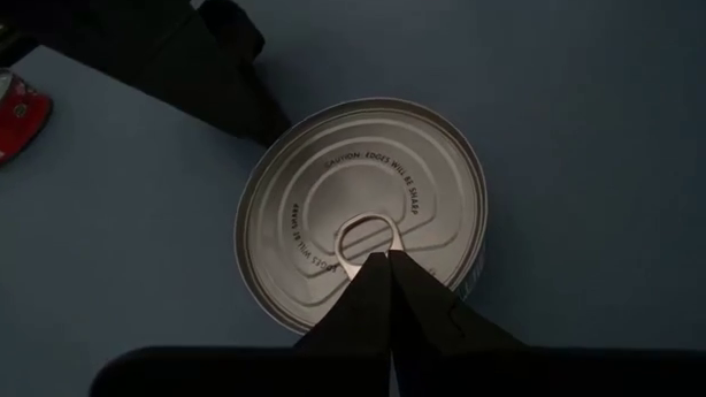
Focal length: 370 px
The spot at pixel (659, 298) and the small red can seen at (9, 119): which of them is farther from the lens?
the small red can seen at (9, 119)
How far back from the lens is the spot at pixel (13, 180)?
approx. 22.9 cm
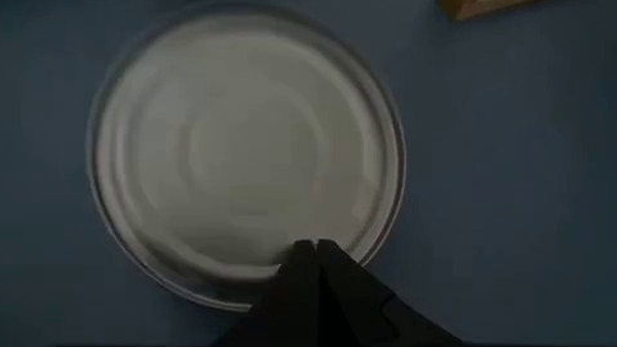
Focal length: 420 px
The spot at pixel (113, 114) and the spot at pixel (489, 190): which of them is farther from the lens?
the spot at pixel (489, 190)
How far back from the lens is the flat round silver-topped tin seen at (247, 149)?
approx. 13.0 cm
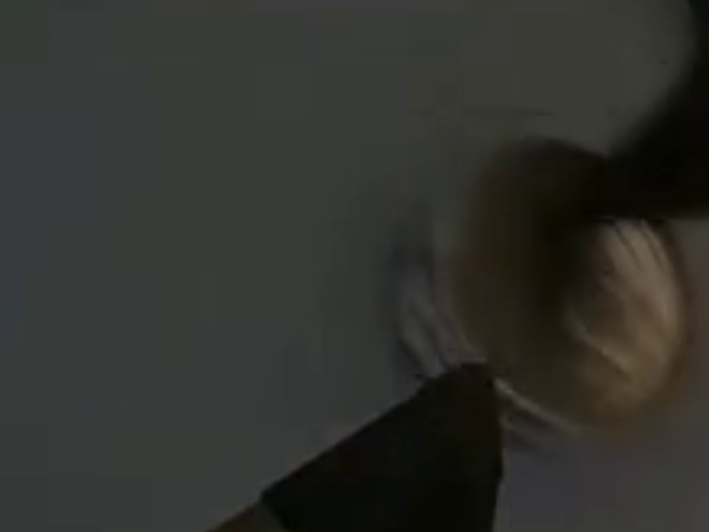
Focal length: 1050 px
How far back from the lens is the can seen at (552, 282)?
approx. 29.1 cm
